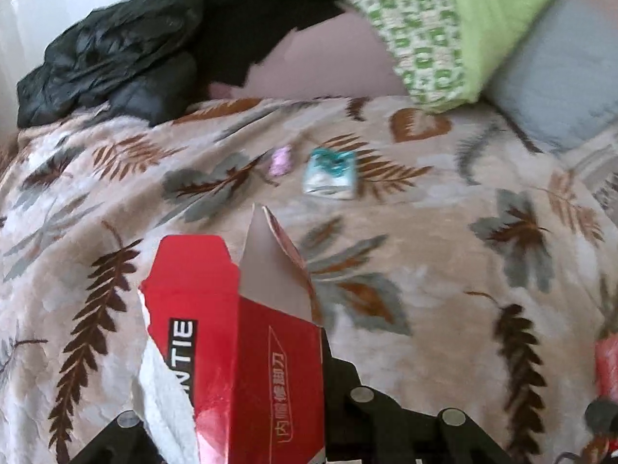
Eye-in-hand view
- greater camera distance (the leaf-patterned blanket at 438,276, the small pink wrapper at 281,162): small pink wrapper
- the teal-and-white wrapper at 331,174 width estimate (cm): 5.8
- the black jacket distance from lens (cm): 37.3
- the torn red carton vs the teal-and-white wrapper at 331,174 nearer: torn red carton
